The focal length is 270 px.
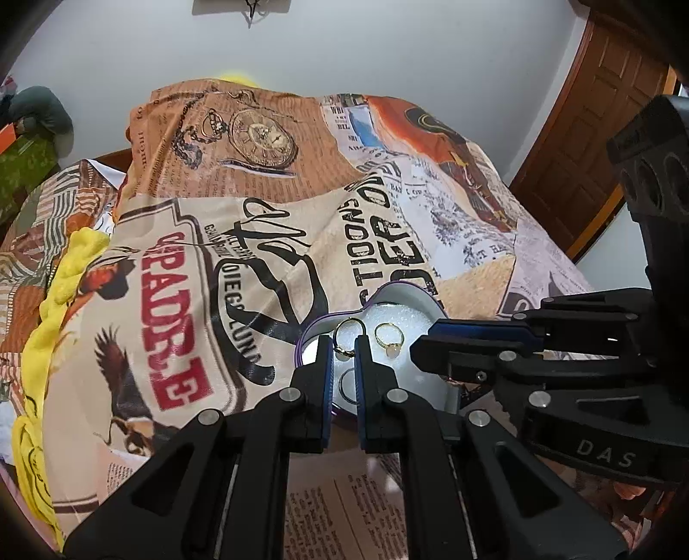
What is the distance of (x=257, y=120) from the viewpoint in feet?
1.244

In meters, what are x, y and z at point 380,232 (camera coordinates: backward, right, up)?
(-0.241, 0.033, 0.041)

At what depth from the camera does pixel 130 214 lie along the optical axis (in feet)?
0.810

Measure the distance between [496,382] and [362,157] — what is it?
0.454 m

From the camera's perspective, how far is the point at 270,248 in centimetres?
21.4

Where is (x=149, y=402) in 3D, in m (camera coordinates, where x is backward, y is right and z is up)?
(-0.110, -0.114, -0.073)

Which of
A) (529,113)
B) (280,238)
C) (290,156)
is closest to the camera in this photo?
(280,238)

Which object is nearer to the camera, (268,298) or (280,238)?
(268,298)

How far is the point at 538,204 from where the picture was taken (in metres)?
1.553

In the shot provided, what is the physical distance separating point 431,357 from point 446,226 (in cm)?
19.0

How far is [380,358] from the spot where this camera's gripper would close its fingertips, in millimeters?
32

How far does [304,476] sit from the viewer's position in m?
0.117

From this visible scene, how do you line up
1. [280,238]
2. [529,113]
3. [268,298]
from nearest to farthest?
[268,298] → [280,238] → [529,113]

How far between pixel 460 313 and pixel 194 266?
0.211 meters

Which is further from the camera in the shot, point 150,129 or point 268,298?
point 150,129

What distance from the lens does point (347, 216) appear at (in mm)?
234

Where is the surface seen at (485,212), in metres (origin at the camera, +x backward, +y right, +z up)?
(-0.380, 0.228, 0.107)

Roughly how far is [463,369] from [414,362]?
3.1 cm

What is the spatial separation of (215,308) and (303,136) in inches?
15.78

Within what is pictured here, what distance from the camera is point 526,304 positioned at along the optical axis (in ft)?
0.596

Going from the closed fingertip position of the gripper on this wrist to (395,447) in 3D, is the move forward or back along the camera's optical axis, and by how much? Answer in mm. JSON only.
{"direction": "back", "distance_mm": 65}

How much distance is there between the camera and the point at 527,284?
0.655 ft

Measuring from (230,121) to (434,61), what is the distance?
4.203 ft

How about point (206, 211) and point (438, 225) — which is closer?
point (438, 225)

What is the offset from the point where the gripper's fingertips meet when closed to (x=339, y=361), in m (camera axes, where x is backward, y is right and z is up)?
(-0.015, -0.003, -0.013)

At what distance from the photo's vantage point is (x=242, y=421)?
0.221 feet

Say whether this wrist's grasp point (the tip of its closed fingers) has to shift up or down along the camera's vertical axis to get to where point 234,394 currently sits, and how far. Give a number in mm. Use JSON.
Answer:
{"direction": "down", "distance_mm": 38}
